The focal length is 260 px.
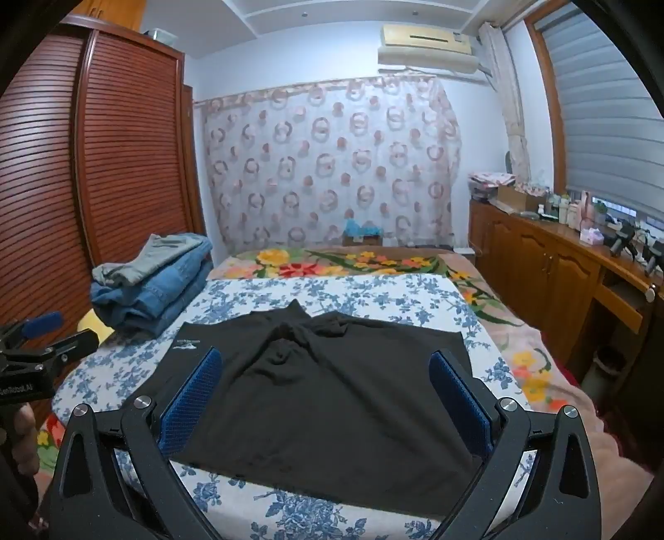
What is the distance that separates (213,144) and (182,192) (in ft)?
3.592

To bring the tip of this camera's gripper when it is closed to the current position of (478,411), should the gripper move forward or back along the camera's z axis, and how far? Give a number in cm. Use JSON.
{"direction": "back", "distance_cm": 7.0}

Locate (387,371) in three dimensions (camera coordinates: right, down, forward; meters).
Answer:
(0.074, 0.114, 0.283)

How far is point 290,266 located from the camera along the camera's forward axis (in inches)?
53.80

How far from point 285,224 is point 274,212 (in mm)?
151

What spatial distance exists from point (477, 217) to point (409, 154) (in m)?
0.786

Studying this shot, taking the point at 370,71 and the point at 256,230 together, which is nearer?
the point at 370,71

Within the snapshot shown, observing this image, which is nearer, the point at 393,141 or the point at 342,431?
the point at 342,431

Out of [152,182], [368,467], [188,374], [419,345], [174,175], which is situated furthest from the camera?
[174,175]

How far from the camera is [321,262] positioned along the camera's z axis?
1400 millimetres

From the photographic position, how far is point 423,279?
19.64 inches

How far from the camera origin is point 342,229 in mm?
2206

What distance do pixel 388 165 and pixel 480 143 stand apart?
3.001ft

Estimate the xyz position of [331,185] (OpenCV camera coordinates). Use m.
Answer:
(0.051, -0.761, 2.067)

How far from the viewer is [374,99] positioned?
1.722 m

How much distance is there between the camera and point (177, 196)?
117.6 centimetres

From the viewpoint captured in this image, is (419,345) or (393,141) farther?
(393,141)

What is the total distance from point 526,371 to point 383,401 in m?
0.553

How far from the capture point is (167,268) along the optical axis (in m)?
0.413

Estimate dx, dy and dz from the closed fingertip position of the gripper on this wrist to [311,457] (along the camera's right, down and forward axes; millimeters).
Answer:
(-13, 128, 59)

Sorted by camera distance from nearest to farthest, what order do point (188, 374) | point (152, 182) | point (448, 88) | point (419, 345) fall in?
1. point (188, 374)
2. point (419, 345)
3. point (152, 182)
4. point (448, 88)

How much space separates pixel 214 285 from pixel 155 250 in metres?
0.165

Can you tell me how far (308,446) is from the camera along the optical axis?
200mm

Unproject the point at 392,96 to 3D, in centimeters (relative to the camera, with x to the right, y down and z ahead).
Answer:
(55.6, -148.0, 169.0)

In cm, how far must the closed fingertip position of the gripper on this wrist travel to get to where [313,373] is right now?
18.5

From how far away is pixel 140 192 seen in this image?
887 millimetres

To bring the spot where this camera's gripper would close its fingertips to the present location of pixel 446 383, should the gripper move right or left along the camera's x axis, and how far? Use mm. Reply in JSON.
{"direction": "right", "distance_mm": 45}
